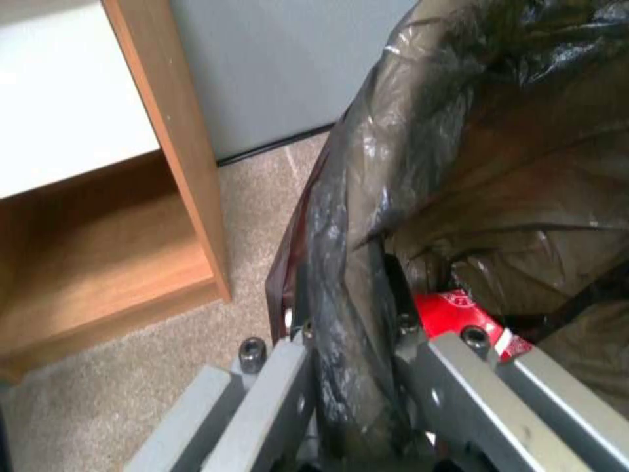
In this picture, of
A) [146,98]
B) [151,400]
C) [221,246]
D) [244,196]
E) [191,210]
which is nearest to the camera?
[146,98]

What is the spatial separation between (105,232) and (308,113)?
0.491m

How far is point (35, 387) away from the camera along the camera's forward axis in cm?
56.0

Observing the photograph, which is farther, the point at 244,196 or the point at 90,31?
the point at 244,196

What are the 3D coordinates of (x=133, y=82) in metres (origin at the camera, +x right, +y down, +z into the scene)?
(-0.182, -0.119, 0.324)

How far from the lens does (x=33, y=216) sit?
67.0cm

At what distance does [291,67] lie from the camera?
71.8cm

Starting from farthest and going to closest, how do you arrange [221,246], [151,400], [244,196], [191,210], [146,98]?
1. [244,196]
2. [221,246]
3. [151,400]
4. [191,210]
5. [146,98]

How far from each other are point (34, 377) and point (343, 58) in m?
0.772

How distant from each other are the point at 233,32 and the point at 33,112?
41.5 cm

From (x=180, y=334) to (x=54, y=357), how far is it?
225mm

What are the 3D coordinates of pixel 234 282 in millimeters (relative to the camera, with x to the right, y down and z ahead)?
(-156, 64, 637)

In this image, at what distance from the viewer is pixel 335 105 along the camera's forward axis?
31.86 inches

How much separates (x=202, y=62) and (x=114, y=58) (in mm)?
387

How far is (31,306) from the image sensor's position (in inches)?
21.99

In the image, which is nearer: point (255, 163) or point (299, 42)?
point (299, 42)

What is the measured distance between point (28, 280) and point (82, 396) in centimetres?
20.2

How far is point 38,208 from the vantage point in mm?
688

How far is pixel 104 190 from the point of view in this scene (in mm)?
702

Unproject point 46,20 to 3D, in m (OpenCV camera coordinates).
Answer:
(-0.223, -0.137, 0.267)

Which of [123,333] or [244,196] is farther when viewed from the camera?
[244,196]

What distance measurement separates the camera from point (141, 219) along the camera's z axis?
0.643 meters

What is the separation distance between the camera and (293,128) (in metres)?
0.817
